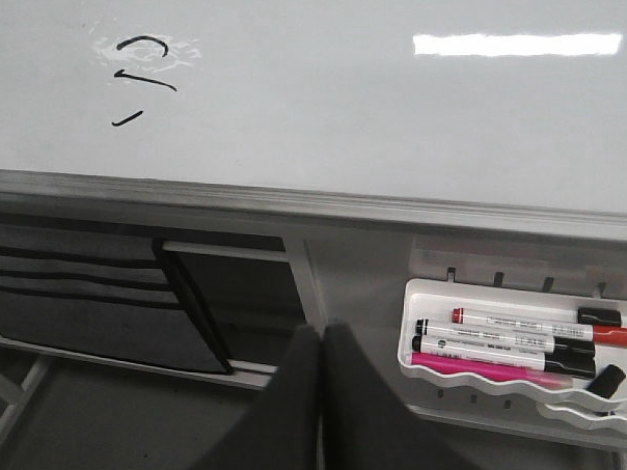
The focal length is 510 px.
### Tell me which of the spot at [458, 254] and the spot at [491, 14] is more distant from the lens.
The spot at [458, 254] is further.

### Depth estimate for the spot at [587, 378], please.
0.409 m from the camera.

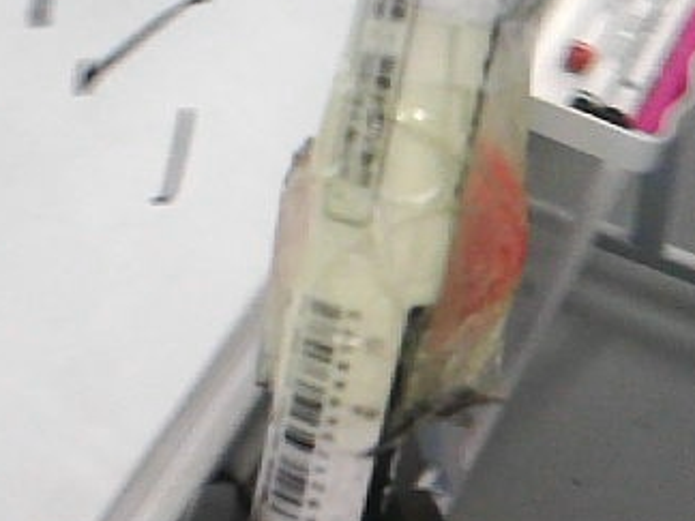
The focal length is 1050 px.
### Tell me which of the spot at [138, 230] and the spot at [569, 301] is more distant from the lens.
The spot at [569, 301] is further.

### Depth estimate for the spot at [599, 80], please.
0.546 m from the camera.

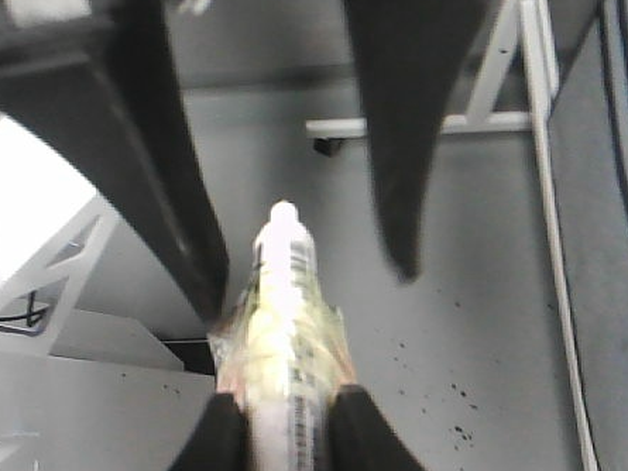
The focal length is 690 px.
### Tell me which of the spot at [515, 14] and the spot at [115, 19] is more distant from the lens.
The spot at [515, 14] is further.

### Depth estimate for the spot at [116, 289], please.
1.195 m from the camera.

